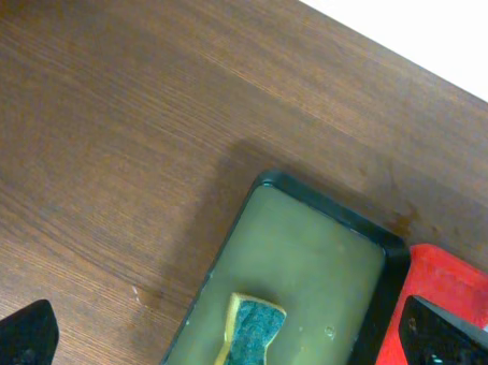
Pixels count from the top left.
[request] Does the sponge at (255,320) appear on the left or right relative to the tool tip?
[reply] right
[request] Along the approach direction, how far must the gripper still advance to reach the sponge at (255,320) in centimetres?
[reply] 18.1
